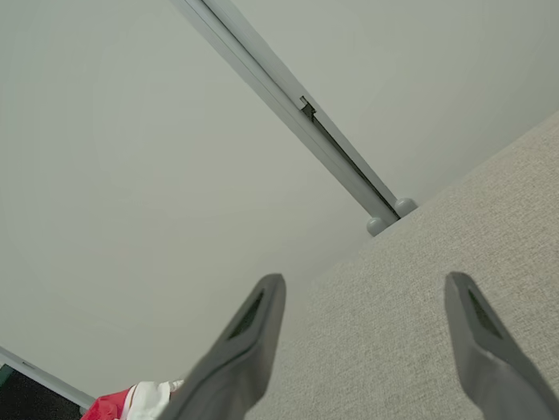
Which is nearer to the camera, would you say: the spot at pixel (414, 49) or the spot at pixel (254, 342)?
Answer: spot at pixel (254, 342)
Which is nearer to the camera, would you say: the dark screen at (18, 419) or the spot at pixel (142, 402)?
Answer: spot at pixel (142, 402)
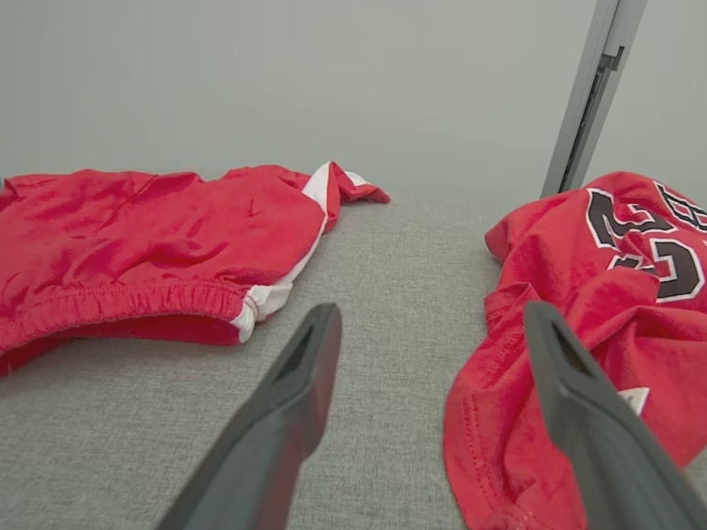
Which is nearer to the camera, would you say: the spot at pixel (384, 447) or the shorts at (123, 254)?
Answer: spot at pixel (384, 447)
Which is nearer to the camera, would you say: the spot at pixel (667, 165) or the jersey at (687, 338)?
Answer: jersey at (687, 338)
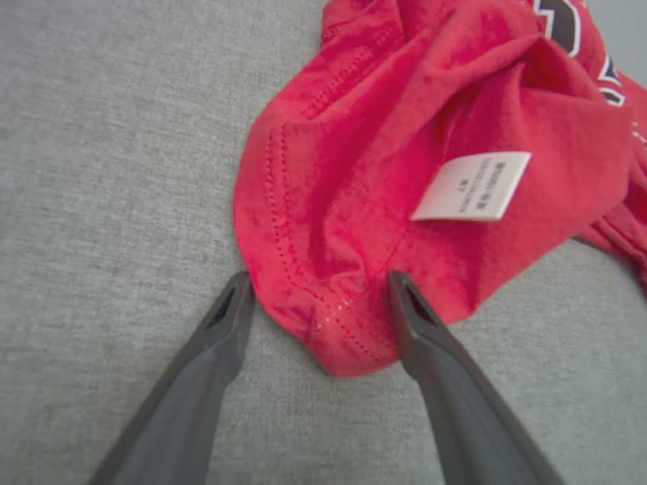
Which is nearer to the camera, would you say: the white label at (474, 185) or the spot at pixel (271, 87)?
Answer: white label at (474, 185)
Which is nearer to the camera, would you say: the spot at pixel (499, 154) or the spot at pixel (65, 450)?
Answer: spot at pixel (65, 450)
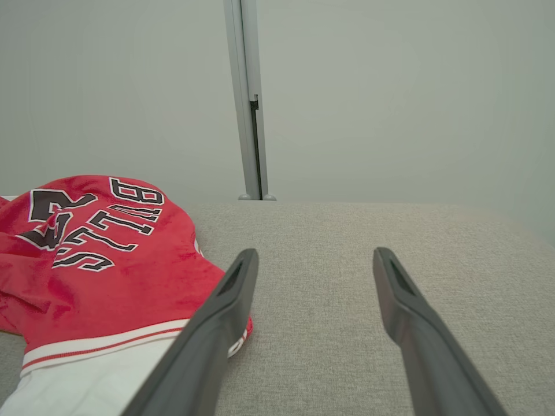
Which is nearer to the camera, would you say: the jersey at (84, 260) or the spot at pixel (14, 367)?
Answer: spot at pixel (14, 367)
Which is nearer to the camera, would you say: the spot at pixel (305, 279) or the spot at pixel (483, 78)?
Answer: spot at pixel (305, 279)
